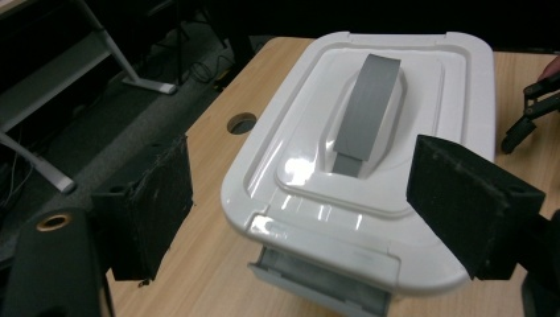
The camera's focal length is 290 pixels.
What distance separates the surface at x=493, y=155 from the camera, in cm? 17.8 cm, roughly.
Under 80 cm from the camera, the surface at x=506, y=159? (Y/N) Y
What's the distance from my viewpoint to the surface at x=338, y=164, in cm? 20.3 cm.
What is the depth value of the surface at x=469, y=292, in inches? That's 9.7 in.
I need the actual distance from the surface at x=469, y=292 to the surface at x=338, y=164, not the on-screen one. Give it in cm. Best guess: 17.2 cm.
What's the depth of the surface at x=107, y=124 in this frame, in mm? It's roughly 1768 mm from the lens.
